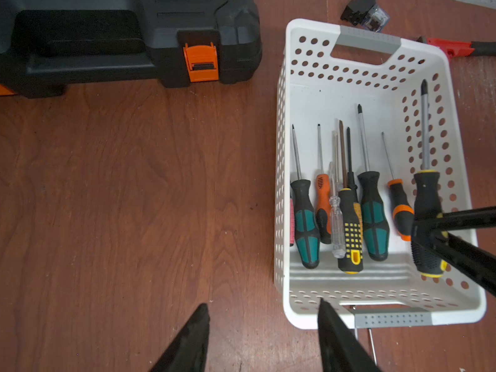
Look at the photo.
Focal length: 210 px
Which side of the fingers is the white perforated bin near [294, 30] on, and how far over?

1.4 inches right, roughly.

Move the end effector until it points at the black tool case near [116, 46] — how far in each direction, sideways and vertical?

Roughly 6.6 inches left and 4.7 inches up.

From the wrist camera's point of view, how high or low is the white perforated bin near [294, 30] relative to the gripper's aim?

Jog 5.2 inches up.

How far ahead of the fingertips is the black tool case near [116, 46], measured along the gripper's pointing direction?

Approximately 8.8 inches.

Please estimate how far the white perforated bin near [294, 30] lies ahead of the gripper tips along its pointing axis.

The white perforated bin near [294, 30] is 8.8 inches ahead.

